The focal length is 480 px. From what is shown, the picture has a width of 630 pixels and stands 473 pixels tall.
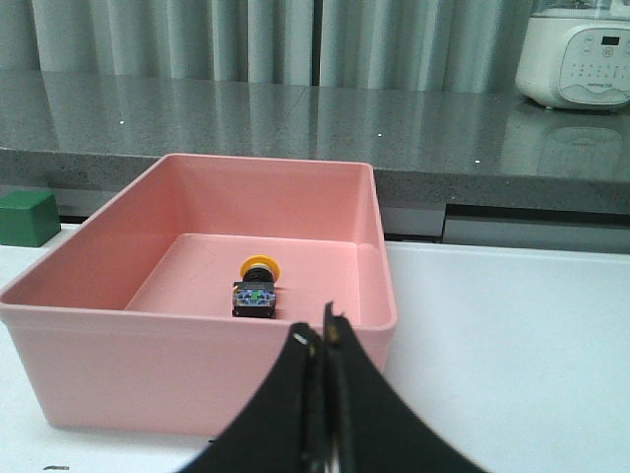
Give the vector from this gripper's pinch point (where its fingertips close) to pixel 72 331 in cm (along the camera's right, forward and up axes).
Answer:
(-14.3, 16.8, -3.0)

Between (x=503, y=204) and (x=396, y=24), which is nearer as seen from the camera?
(x=503, y=204)

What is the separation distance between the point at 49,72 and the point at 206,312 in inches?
37.88

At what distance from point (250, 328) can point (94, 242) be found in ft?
0.621

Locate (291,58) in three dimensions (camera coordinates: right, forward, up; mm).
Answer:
(-47, 1137, 388)

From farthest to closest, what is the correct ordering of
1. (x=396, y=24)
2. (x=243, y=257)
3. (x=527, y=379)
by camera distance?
(x=396, y=24) → (x=243, y=257) → (x=527, y=379)

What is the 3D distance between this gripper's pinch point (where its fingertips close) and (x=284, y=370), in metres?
0.029

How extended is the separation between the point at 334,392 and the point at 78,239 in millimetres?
341

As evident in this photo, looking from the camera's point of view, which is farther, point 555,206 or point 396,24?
point 396,24

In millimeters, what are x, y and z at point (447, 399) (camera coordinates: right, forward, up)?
(101, 363, -130)

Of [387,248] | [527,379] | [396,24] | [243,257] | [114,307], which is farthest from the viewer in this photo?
[396,24]

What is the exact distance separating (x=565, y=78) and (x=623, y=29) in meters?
0.115

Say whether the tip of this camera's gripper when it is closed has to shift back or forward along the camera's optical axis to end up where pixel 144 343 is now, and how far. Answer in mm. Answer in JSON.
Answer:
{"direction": "forward", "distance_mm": 170}

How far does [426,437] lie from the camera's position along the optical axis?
2.68 inches

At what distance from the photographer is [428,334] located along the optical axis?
43.3 cm

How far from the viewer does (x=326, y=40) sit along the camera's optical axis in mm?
1111

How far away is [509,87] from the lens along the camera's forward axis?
3.735 ft

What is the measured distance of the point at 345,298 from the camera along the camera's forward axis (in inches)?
19.01

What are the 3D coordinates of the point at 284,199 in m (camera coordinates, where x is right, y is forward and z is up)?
(-0.032, 0.568, 0.030)

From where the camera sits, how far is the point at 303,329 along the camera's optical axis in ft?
0.358

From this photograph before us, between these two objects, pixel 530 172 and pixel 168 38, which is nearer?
pixel 530 172

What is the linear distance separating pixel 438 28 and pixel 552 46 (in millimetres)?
273

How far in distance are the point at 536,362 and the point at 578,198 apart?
24.1 cm

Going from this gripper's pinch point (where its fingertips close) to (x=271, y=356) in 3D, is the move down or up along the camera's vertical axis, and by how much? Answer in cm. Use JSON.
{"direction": "down", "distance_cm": 4.5}

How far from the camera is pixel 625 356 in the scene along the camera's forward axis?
16.49 inches

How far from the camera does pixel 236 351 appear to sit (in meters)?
0.285

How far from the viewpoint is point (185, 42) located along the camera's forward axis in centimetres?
113.6
